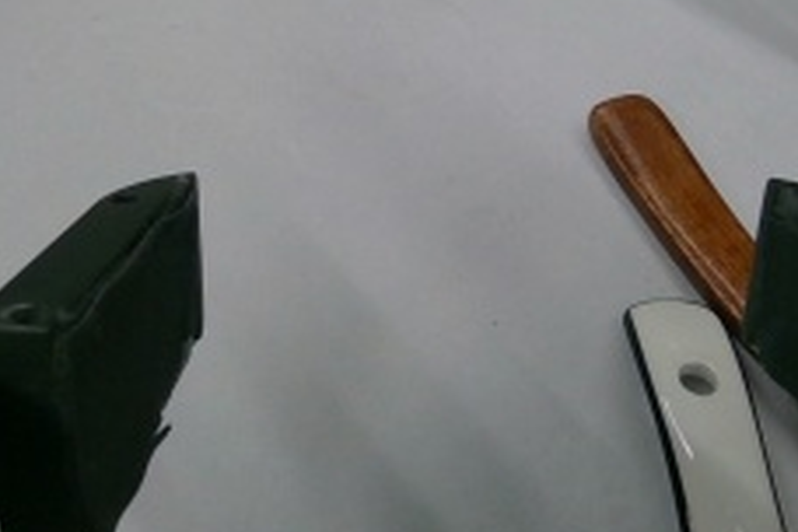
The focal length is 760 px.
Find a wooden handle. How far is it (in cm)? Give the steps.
Position in the image: (677, 201)
Edges: (651, 230), (712, 188)
Size in pixels = √((712 − 651)² + (230 − 188)²) = 74 px
Physical size ≈ 1.5 cm
Distance from the camera = focal length × physical size / size in pixels = 760 × 1.5 / 74 = 15.4 cm
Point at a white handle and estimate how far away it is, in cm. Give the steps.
Position in the image: (712, 442)
Edges: (670, 453), (758, 430)
Size in pixels = √((758 − 670)² + (453 − 430)²) = 91 px
Physical size ≈ 1.4 cm
Distance from the camera = focal length × physical size / size in pixels = 760 × 1.4 / 91 = 11.7 cm
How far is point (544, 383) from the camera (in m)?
0.134
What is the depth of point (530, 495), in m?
0.122
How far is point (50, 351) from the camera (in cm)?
6.0
